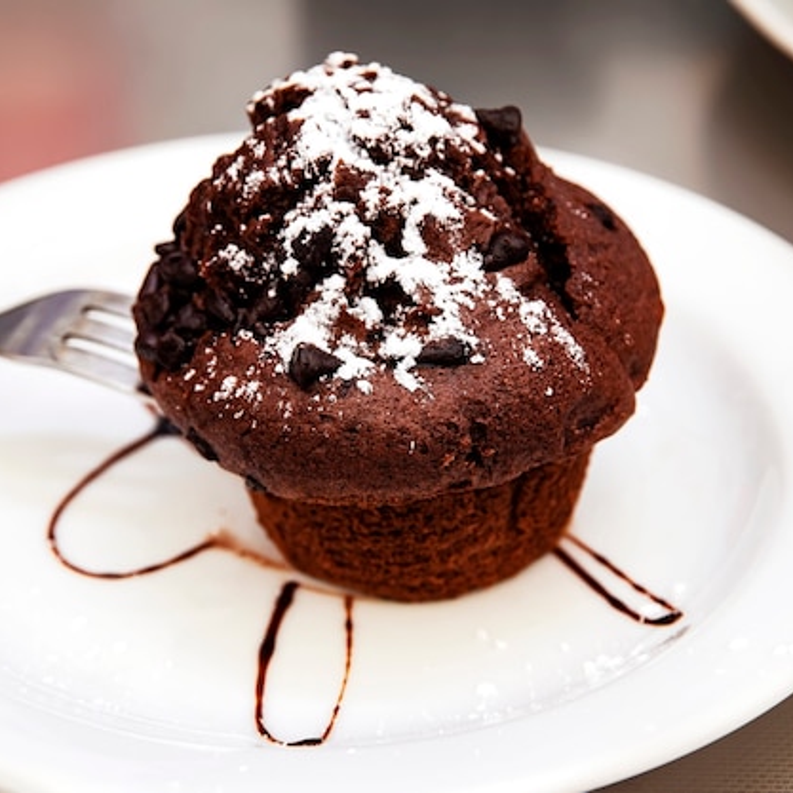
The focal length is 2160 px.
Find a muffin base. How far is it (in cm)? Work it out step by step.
Pixel: (428, 535)
Edges: (280, 550), (569, 516)
Apparent size = √((569 − 280)² + (550 − 516)²) = 291 px
Actual size ≈ 4.9 cm
Depth = focal length × actual size / apparent size = 2160 × 4.9 / 291 = 36.4 cm
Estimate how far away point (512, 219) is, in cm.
35.7
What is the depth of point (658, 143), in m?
0.537
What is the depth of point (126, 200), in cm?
45.4
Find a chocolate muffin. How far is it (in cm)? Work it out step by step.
Pixel: (396, 331)
Edges: (263, 92), (525, 563)
Apparent size = √((525 − 263)² + (563 − 92)²) = 539 px
Actual size ≈ 8.7 cm
Depth = focal length × actual size / apparent size = 2160 × 8.7 / 539 = 34.9 cm
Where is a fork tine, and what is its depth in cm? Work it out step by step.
Pixel: (101, 367)
Edges: (54, 348), (147, 394)
Apparent size = √((147 − 54)² + (394 − 348)²) = 104 px
Actual size ≈ 1.9 cm
Depth = focal length × actual size / apparent size = 2160 × 1.9 / 104 = 39.5 cm
